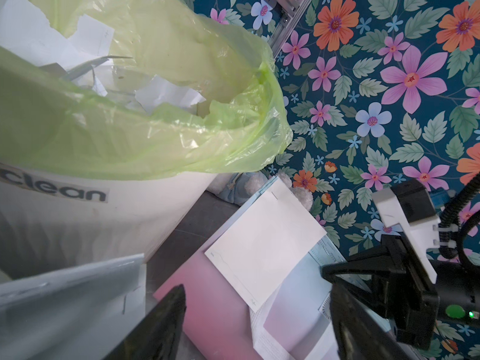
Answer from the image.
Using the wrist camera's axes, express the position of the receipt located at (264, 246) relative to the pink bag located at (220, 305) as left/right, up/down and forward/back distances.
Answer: right 1.8 inches, then up 2.2 inches, then forward 0.5 inches
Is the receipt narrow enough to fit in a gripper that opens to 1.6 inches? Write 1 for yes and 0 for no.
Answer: 0
